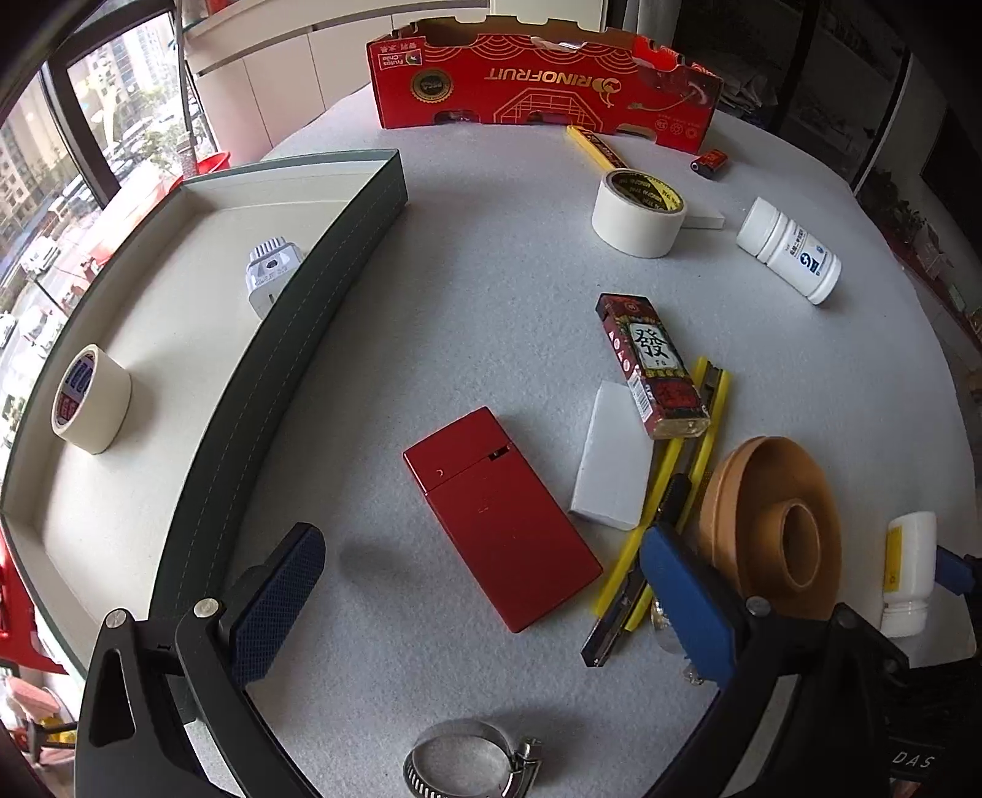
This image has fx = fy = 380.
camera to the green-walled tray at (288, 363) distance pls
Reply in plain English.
About 13.1 cm from the camera.
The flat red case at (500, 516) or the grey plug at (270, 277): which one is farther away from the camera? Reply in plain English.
The grey plug, I'd say.
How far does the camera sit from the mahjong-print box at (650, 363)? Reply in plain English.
Maybe 12.4 cm.
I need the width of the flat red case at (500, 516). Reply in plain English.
About 3.3 cm.
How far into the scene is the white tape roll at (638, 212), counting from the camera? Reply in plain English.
Roughly 14.9 cm from the viewpoint.
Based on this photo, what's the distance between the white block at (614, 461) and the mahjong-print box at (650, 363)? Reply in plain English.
It comes to 3.8 cm.
